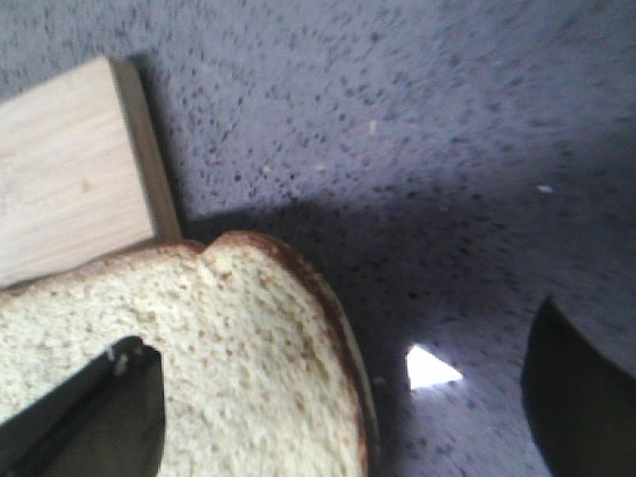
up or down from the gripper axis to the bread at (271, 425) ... Down.
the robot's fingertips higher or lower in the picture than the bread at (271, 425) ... Higher.
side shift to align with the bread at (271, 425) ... 1.9 centimetres to the left.
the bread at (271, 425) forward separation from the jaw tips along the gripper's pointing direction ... 3.1 centimetres.
